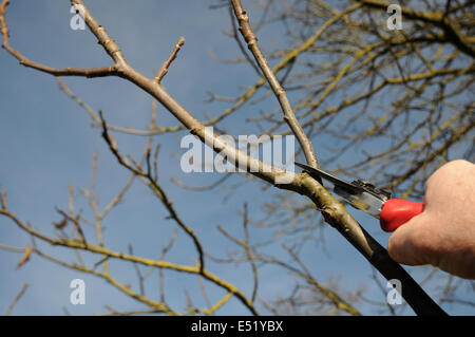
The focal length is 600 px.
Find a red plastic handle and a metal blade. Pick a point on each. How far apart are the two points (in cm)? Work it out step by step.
Red plastic handle: at (398, 212), depth ≈ 56.4 cm
Metal blade: at (353, 192), depth ≈ 60.2 cm
Gap across the image ≈ 3.9 cm
Depth gap = 60.2 - 56.4 = 3.8 cm
Total distance = sqrt(gap across the image^2 + depth gap^2) = sqrt(3.9^2 + 3.8^2) = 5.4 cm
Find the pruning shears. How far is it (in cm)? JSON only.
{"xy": [371, 199], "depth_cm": 58.9}
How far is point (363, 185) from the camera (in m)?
0.595
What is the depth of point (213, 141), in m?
0.581
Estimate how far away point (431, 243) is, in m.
0.522
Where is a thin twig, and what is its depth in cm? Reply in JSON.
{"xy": [169, 60], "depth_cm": 67.6}
